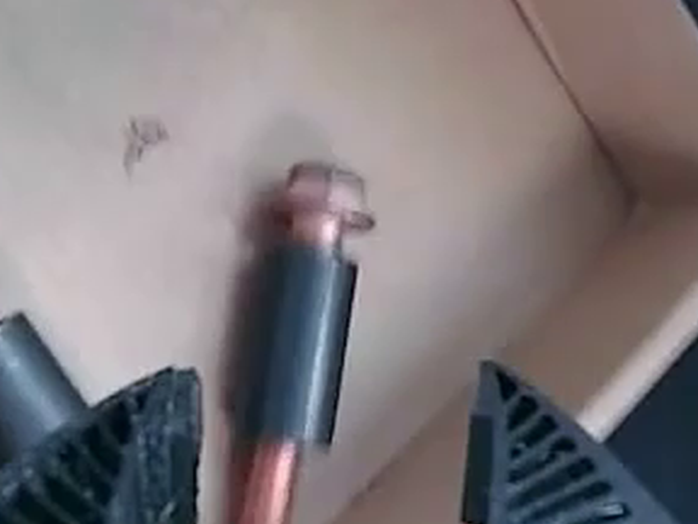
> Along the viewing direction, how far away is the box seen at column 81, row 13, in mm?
It's roughly 199mm from the lens.
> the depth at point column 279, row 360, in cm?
The depth is 20.6cm.
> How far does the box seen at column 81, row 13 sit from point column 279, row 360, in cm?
Roughly 7.4cm in a straight line.
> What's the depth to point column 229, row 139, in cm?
About 21.1cm.
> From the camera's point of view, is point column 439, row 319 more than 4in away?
Yes
